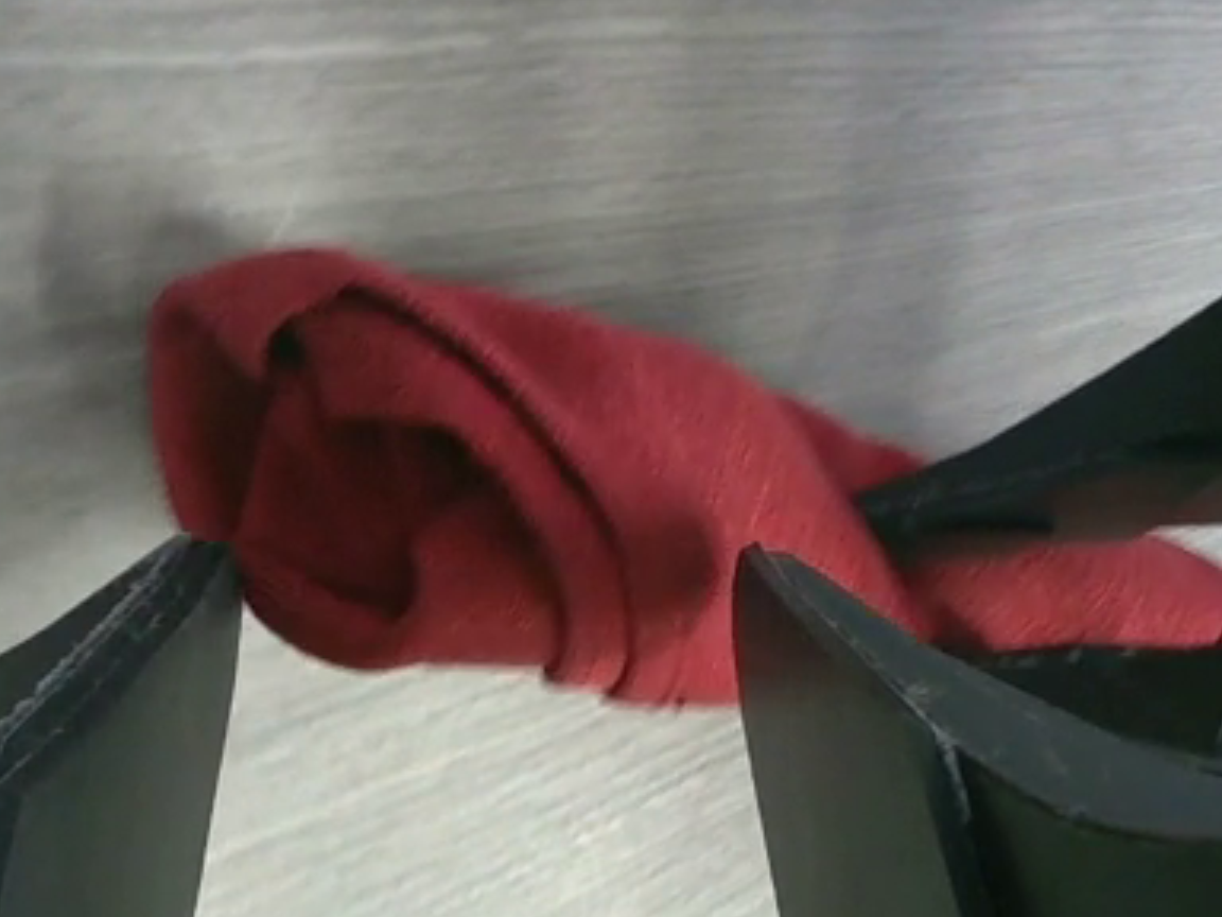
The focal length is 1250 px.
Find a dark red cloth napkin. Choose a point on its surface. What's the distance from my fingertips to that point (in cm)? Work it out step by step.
Where the fingertips would meet: at (484, 574), depth ≈ 14.9 cm
Dark red cloth napkin: at (450, 476), depth ≈ 15.1 cm
Forward = object depth - fingertip depth = 15.1 - 14.9 = 0.2 cm
Right of the fingertips ≈ -0.4 cm
Down from the fingertips ≈ -1.2 cm
Straight-line distance = √(forward² + right² + down²) = √(0.2² + (-0.4)² + (-1.2)²) = 1.3 cm
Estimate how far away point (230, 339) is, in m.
0.149
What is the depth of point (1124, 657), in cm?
17.4
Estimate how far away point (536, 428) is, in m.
0.150
